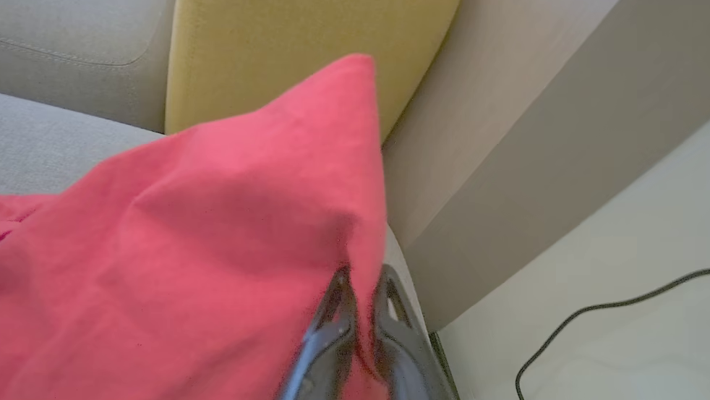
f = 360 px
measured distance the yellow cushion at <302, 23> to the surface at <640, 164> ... 40.8 centimeters
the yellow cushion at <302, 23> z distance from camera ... 41.6 centimeters
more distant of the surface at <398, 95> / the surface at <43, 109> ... the surface at <398, 95>
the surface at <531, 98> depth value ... 34.4 centimeters
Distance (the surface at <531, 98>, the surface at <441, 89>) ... 14.0 centimeters
